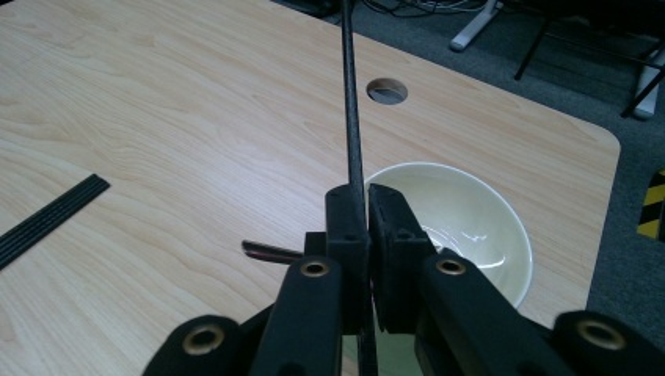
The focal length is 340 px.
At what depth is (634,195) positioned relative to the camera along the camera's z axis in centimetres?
111.7

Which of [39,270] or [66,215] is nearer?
[39,270]

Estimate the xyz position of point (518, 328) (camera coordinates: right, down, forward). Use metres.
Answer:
(0.029, 0.022, 0.053)

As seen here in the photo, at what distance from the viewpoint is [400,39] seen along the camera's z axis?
156.5 centimetres

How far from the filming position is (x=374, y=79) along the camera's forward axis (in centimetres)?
41.9

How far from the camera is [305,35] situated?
0.469m

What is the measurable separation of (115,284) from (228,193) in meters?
0.114

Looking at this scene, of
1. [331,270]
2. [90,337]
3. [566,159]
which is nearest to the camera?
[331,270]

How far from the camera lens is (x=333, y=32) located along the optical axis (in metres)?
0.475

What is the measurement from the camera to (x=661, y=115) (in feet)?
4.413

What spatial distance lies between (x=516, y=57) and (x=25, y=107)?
5.584ft

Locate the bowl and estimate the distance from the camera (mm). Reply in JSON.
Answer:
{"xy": [469, 212], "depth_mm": 256}

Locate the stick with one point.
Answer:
(350, 94)

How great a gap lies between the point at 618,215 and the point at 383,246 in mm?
1339

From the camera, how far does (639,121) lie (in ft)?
4.338

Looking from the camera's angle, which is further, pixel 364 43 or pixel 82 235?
pixel 364 43

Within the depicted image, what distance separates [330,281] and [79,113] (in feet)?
1.389

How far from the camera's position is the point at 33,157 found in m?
0.334

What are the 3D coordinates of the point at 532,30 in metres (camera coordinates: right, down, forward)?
(0.973, -0.764, 1.642)
